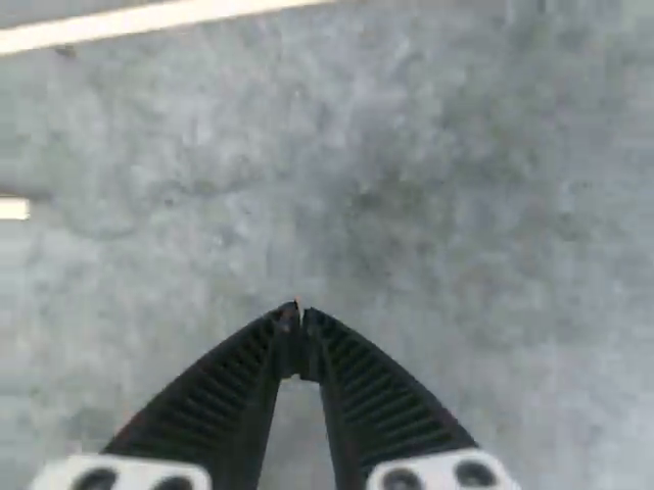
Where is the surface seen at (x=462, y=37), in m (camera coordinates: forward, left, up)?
(0.129, -0.035, 0.058)

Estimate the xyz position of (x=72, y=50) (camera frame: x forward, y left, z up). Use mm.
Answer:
(125, 72, 53)

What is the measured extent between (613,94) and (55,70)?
15.8 centimetres

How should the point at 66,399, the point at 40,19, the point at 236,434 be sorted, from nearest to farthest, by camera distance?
the point at 236,434, the point at 40,19, the point at 66,399

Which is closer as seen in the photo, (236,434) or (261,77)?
(236,434)

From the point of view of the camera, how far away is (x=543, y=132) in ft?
0.447

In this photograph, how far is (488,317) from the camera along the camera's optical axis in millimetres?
151

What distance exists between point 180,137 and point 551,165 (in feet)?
0.359

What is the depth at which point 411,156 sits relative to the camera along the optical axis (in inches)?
5.35

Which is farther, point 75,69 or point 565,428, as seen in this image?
point 565,428

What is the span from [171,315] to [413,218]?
8.1cm

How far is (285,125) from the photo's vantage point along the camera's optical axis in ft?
0.434

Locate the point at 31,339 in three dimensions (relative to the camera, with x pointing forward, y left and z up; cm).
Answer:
(14.3, 9.5, -2.9)

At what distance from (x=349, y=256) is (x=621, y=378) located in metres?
0.105

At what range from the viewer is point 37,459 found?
15.4 cm

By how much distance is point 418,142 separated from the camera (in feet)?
0.443

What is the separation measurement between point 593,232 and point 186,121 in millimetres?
128

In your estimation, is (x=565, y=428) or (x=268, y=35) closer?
(x=268, y=35)

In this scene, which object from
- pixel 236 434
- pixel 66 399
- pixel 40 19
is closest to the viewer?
pixel 236 434

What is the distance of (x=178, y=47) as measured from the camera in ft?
0.414

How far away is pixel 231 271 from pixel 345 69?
0.068 m

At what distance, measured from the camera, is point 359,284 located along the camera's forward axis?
0.145 meters

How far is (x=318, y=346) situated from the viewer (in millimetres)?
112
